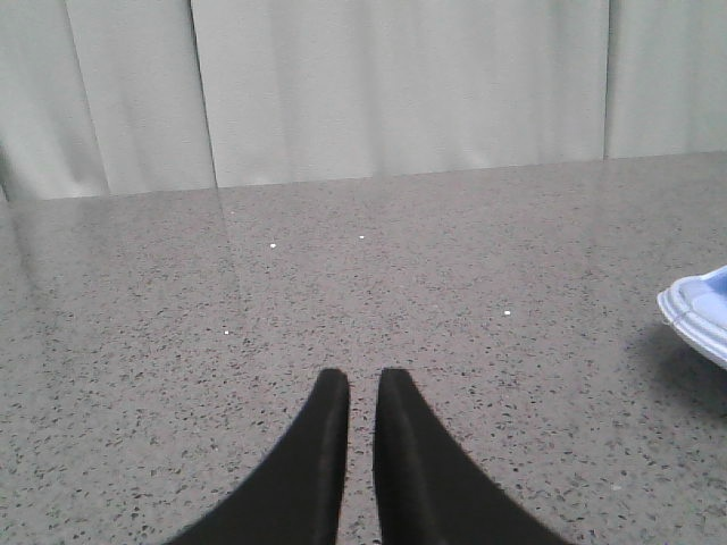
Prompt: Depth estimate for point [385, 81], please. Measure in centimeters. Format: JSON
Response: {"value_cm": 61.2}

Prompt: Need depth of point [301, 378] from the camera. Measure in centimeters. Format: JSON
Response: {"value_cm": 28.5}

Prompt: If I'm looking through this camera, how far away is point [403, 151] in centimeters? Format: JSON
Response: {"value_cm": 63.7}

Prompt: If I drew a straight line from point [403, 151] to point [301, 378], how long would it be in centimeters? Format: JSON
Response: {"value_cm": 40.2}

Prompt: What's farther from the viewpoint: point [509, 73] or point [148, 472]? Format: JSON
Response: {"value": "point [509, 73]"}

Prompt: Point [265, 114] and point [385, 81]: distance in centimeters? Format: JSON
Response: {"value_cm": 13.6}

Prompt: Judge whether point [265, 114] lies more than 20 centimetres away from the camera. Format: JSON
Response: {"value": true}

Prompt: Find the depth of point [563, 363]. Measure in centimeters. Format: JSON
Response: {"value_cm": 28.0}

